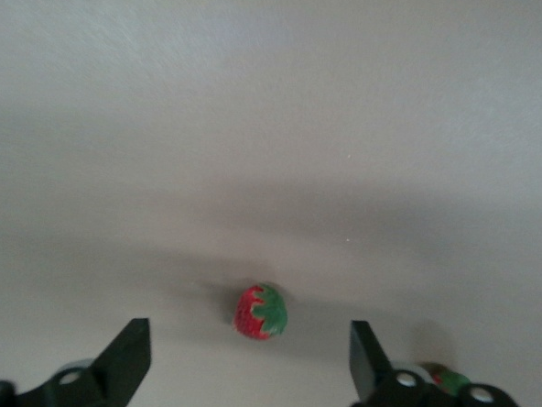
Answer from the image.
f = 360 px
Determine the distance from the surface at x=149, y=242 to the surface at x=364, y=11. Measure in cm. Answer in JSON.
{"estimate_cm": 17.4}
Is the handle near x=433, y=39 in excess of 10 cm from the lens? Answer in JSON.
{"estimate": null}
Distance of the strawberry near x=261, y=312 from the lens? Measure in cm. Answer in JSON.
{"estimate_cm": 19.6}
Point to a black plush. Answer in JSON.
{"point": null}
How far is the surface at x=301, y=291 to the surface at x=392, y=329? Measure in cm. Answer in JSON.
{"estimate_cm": 6.5}
